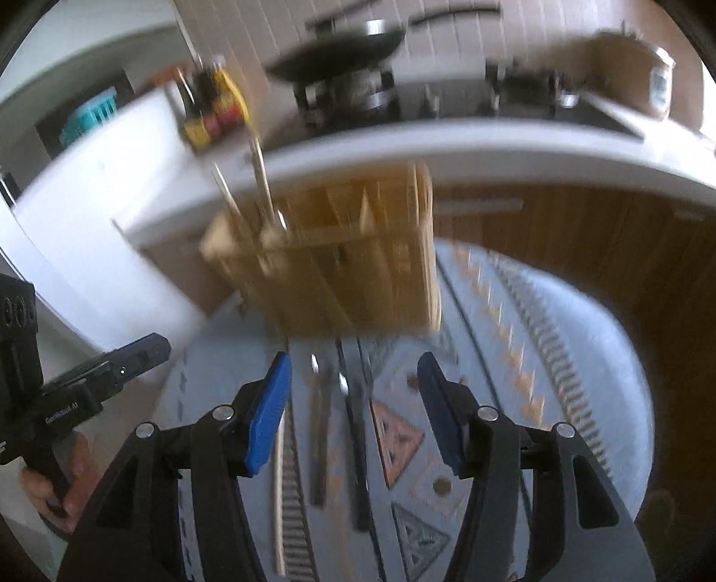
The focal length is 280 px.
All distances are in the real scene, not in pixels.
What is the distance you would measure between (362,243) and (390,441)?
171 mm

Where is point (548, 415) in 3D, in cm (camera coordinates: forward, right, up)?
(19.0, 17.1, -11.1)

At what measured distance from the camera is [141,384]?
50.2cm

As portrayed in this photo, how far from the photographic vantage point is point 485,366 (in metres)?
0.24

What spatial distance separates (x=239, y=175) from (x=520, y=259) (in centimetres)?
48.8

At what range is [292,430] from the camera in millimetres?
250

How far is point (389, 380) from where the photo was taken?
0.844ft

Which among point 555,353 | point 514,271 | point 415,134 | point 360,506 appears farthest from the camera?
point 415,134

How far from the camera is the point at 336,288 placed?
9.13 inches

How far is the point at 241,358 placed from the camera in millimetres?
318

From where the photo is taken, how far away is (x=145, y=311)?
0.53 m

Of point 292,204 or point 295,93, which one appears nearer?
point 292,204

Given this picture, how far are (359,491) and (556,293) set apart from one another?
0.933 ft

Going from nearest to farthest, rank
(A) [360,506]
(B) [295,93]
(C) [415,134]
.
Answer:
(A) [360,506]
(C) [415,134]
(B) [295,93]

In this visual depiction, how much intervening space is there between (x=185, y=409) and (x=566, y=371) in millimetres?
443

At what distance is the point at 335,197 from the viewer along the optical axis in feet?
0.78

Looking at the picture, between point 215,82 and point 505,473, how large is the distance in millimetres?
966

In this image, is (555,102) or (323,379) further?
(555,102)

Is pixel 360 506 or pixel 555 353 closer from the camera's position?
pixel 360 506

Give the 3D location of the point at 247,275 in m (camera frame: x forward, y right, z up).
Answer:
(0.230, -0.096, 0.014)

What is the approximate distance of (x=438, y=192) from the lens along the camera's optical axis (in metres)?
0.35

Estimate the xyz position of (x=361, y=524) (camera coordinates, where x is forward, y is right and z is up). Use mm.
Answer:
(180, 3, -202)

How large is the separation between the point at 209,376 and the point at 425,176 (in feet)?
1.10
